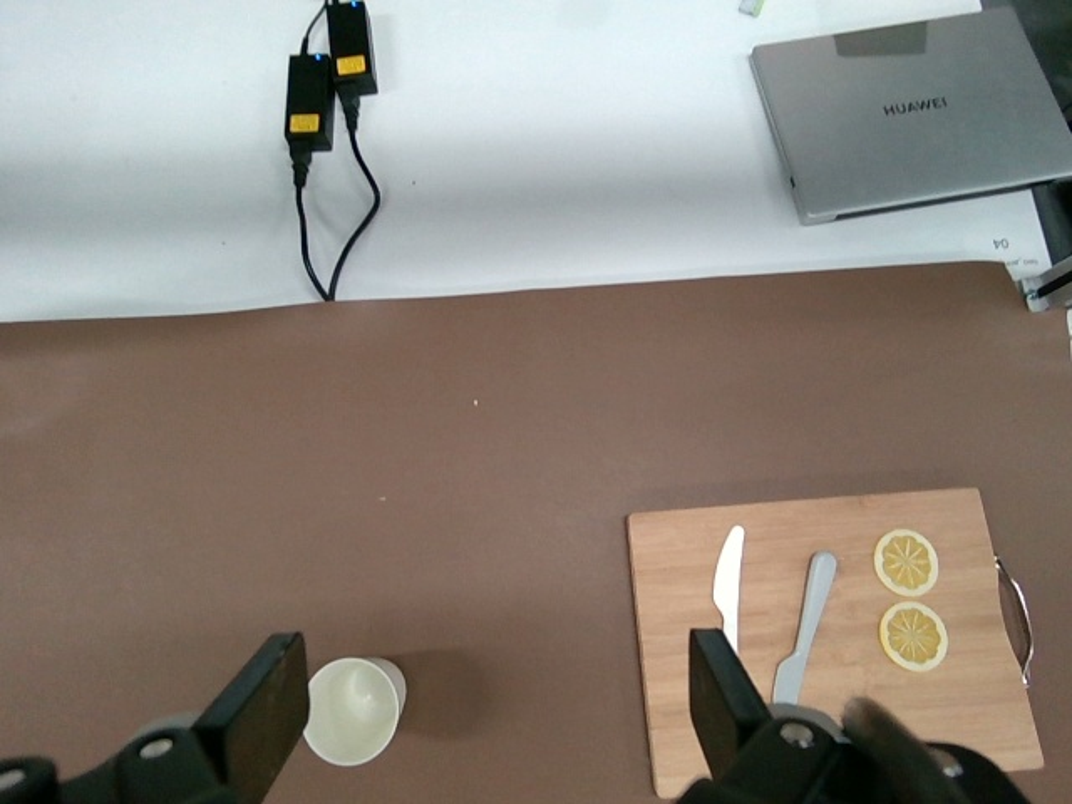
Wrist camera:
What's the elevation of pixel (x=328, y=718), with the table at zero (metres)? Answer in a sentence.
Its height is 0.05 metres.
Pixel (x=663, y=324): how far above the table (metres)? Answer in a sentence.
It's 0.00 metres up.
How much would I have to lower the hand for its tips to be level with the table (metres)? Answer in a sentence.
The tips are 0.44 metres up.
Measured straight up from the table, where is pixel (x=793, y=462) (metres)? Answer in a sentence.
Its height is 0.00 metres.
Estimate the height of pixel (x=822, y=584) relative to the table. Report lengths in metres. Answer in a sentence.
It's 0.02 metres up.
